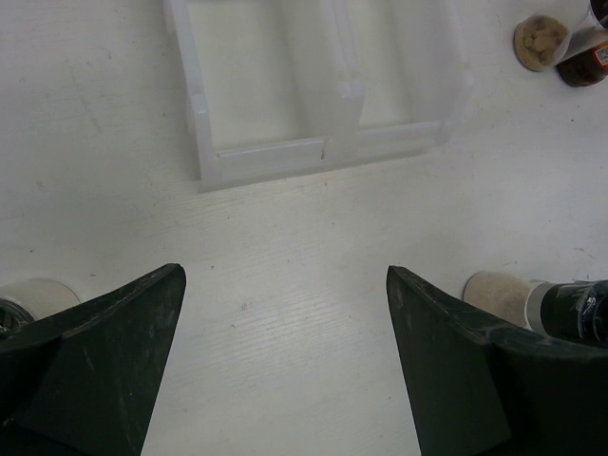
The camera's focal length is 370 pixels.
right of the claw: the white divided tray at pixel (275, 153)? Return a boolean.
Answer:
False
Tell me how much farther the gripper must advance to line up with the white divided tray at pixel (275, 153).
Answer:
158 millimeters from the fingertips.
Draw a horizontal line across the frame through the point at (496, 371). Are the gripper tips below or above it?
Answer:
In the frame, the gripper tips are above the point at (496, 371).
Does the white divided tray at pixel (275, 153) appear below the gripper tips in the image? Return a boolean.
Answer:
False.
